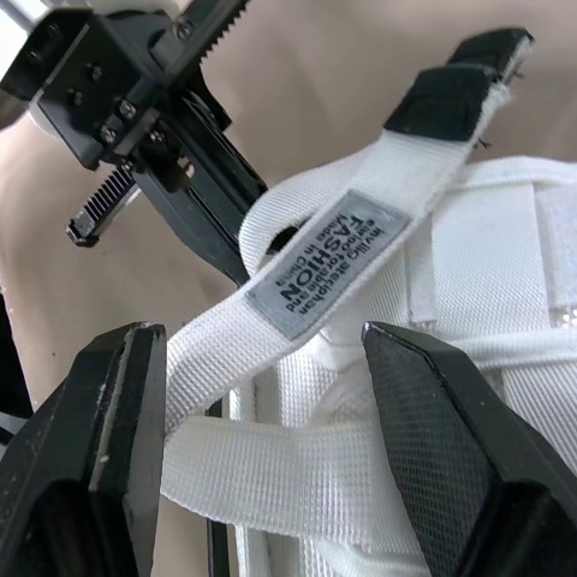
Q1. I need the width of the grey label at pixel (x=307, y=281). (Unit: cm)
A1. That'd be about 1.4 centimeters.

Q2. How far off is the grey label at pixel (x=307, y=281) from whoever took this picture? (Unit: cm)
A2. Roughly 9.9 centimeters from the viewpoint.

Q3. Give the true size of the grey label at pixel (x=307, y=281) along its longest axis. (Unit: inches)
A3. Estimated 1.3 inches.

